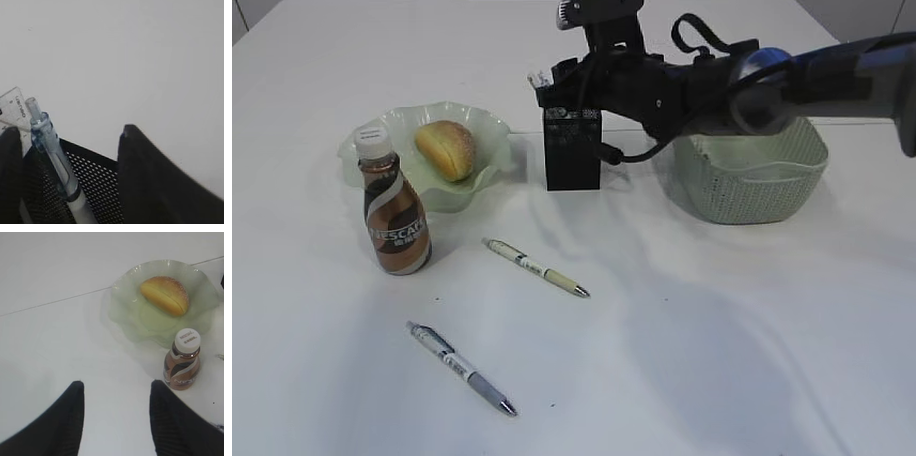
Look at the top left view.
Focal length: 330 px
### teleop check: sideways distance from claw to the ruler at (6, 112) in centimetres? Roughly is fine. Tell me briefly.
Probably 3cm left.

